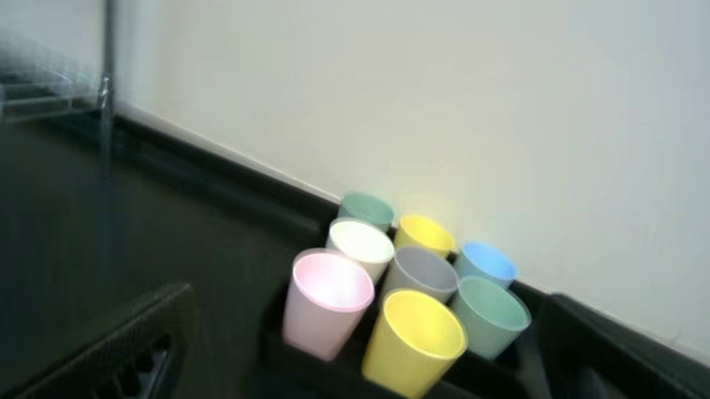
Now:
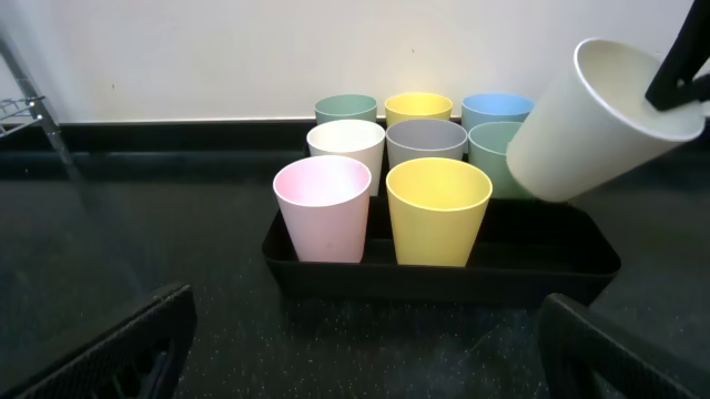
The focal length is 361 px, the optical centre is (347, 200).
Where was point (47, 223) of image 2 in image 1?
[72, 200]
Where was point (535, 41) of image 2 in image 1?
[536, 222]
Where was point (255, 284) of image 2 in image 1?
[237, 340]
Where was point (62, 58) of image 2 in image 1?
[150, 65]
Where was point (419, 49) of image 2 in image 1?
[444, 189]
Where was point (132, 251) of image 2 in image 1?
[140, 261]
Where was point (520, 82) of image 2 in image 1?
[514, 248]
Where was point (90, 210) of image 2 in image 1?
[113, 203]
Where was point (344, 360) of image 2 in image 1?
out of view
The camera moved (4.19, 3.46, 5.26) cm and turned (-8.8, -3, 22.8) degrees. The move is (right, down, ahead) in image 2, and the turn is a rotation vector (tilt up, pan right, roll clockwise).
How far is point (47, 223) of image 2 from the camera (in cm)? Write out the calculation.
In image 1: (72, 200)
Lens distortion: small
With the camera's turn undone = (72, 200) rotated by (8.8, 3, -22.8) degrees = (113, 245)
Disparity in x = 113 − 47 = 66 px
Pixels from centre = 113 − 347 = -234 px
Depth = (focal length × move right − pixels from centre × move ahead) ÷ disparity = (361 × 4.19 − (-234) × 5.26) ÷ 66 = (1512.59 − (-1230.84)) ÷ 66 = 2743.43 ÷ 66 = 41.6 cm
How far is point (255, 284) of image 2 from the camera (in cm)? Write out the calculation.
In image 1: (237, 340)
Lens distortion: small
With the camera's turn undone = (237, 340) rotated by (8.8, 3, -22.8) degrees = (310, 305)
Disparity in x = 310 − 255 = 55 px
Pixels from centre = 310 − 347 = -37 px
Depth = (focal length × move right − pixels from centre × move ahead) ÷ disparity = (361 × 4.19 − (-37) × 5.26) ÷ 55 = (1512.59 − (-194.62)) ÷ 55 = 1707.21 ÷ 55 = 31.0 cm
